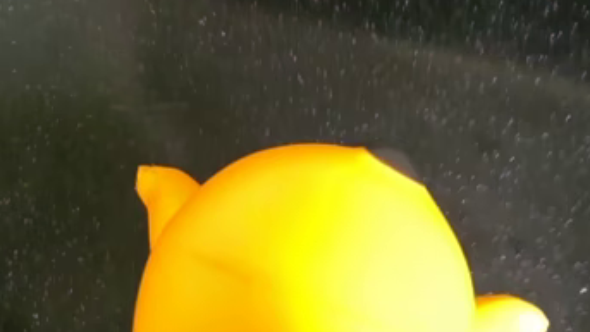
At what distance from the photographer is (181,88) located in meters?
0.215

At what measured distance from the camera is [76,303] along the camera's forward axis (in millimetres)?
191

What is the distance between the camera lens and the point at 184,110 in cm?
21.3

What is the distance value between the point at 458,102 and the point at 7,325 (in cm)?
18.3

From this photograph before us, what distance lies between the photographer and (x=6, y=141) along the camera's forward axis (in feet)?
0.682

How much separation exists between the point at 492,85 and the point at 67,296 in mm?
175

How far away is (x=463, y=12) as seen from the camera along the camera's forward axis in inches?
8.84

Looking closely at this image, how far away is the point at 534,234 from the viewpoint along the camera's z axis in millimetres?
200

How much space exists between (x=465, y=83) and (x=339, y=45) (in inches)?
1.97

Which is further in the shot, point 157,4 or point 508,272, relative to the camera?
point 157,4

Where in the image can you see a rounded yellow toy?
(298, 310)

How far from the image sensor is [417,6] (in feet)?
0.739

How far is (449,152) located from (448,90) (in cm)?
2.5

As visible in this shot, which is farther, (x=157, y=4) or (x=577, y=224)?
(x=157, y=4)

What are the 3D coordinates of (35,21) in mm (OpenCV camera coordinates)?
(-107, -59, 223)

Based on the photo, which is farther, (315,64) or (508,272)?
(315,64)

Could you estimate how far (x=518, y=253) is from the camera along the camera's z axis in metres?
0.199

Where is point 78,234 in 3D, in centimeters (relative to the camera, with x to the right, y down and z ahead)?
(-7.9, 2.5, 19.8)
